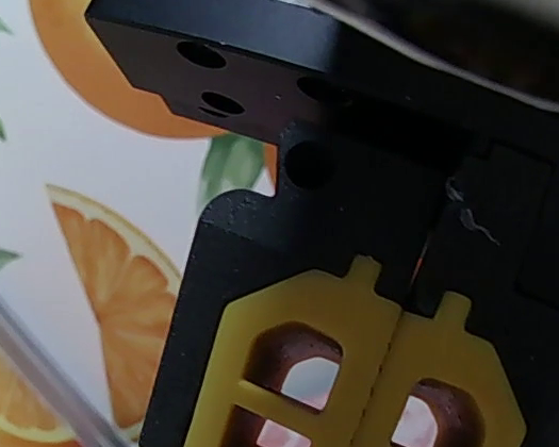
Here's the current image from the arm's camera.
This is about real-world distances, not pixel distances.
distance from point (203, 134) to point (202, 404)?
Answer: Somewhere around 59.8 centimetres.
Point (138, 228) is how far from the camera?
Answer: It's roughly 73.3 centimetres from the lens.
Which is the closer of the two, point (22, 324) or point (202, 404)?
Answer: Closer: point (202, 404)
